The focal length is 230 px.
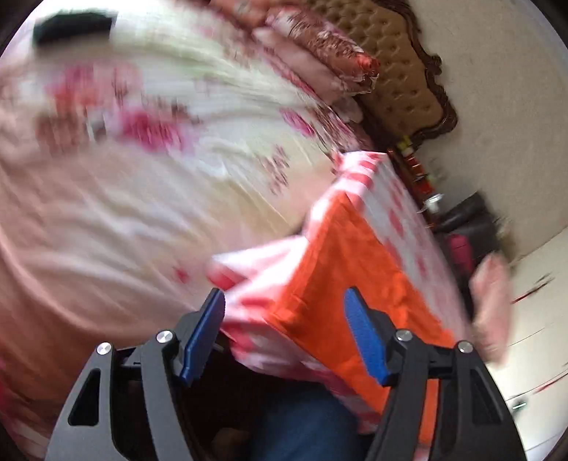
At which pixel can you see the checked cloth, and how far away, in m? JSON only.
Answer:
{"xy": [258, 265], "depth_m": 0.228}

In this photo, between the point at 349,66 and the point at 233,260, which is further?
the point at 349,66

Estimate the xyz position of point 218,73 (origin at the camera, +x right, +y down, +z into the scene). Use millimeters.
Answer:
(-163, -393, 452)

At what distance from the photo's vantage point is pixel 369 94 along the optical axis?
4.088 feet

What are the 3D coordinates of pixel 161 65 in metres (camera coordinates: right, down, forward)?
(-0.253, -0.342, 0.323)

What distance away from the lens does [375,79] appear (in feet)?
3.412

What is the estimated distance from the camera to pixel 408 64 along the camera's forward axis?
102.1 centimetres

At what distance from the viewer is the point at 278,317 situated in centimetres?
14.2

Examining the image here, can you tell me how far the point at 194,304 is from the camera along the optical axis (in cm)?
22.7

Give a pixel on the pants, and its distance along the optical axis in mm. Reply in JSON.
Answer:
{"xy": [345, 258], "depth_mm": 200}

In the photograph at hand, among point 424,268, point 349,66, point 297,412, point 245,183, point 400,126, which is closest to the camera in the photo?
point 297,412

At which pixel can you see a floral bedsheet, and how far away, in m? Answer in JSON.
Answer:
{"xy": [140, 177], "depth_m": 0.224}

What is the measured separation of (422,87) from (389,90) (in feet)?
0.777

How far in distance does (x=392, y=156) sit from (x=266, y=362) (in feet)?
3.810

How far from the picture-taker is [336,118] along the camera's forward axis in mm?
966

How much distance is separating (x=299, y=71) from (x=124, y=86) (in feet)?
2.990

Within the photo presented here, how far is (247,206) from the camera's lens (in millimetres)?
334

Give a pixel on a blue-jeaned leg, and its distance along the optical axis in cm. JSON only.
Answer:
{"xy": [305, 426], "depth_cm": 21.1}

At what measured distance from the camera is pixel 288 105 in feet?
2.056

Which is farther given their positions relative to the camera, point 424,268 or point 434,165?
point 434,165

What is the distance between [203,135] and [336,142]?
55.4 centimetres
